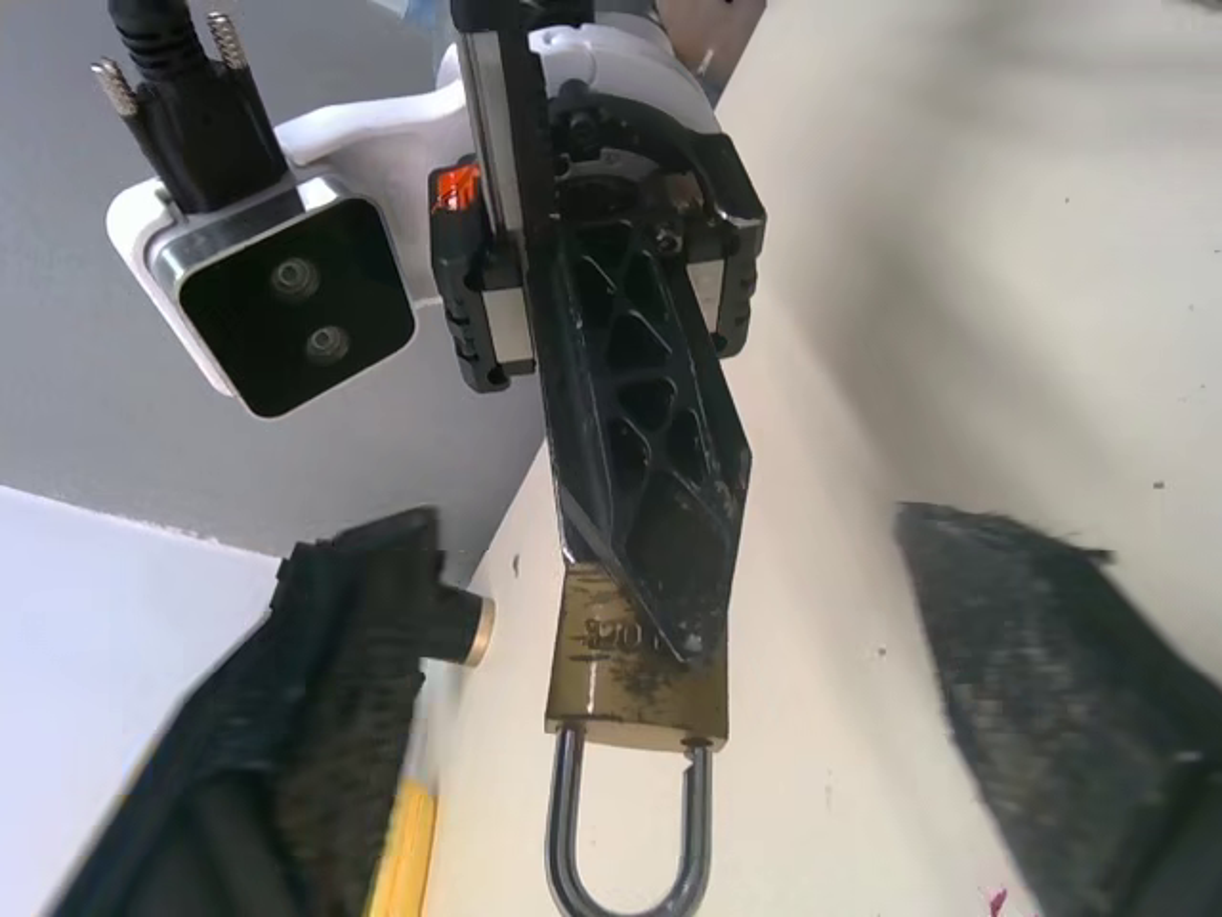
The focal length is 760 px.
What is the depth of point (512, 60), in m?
0.11
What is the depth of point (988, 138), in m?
0.27
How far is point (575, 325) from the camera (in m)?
0.11
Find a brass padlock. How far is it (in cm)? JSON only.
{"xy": [621, 692], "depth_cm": 9.7}
